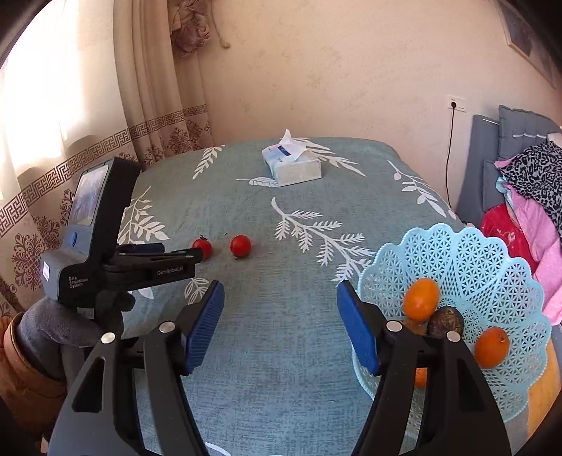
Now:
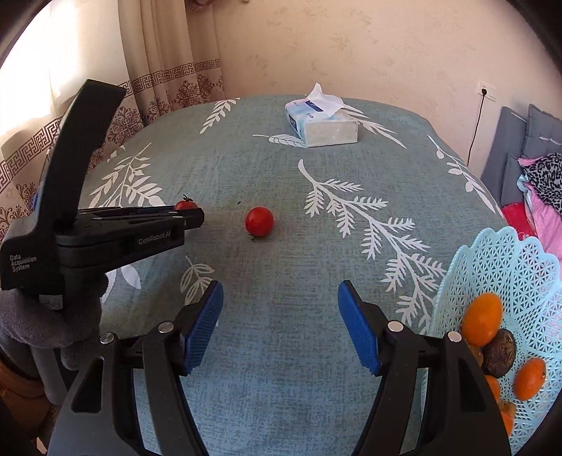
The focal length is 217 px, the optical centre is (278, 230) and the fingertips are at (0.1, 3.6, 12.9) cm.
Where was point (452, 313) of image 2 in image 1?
[390, 297]
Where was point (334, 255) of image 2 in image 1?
[295, 265]
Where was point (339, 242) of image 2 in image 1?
[299, 256]
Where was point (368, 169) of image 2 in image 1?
[327, 199]
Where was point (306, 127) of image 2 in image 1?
[277, 170]
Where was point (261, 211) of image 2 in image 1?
[242, 238]
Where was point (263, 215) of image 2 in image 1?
[243, 240]
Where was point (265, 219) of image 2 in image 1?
[245, 243]
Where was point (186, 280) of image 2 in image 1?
[188, 289]
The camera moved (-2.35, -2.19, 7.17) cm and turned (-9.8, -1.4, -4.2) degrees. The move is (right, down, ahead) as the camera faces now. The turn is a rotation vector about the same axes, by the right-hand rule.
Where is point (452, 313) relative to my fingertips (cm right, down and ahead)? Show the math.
In image 1: (390, 297)
Lens distortion: too large to triangulate
Depth by eye ≈ 11.2 cm
Right of the camera ≈ 12.8 cm
Down from the camera ≈ 6.1 cm
Offset = (right, down, depth) - fingertips = (12.8, 6.1, 11.2) - (0.1, 3.6, 12.9) = (12.7, 2.5, -1.7) cm
Would the fingertips close on that exact spot? no
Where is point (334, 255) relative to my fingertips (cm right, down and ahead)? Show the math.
In image 1: (295, 265)
Lens distortion: small
Corrected for the turn = (295, 265) rotated by (9.8, 1.4, 4.2) degrees = (299, 229)
Parallax in x = 299 - 334 = -35 px
Pixels from centre = 299 - 278 = 21 px
Depth = (focal length * move right - pixels from centre * move ahead) / parallax = (217 * (-2.35) - 21 * 7.17) / (-35) = (-509.95 - 150.57) / (-35) = -660.52 / (-35) = 18.9 cm
Right of the camera ≈ 5.0 cm
Down from the camera ≈ 2.3 cm
Offset = (right, down, depth) - fingertips = (5.0, 2.3, 18.9) - (0.1, 3.6, 12.9) = (4.9, -1.3, 6.0) cm
Would the fingertips close on that exact spot? no
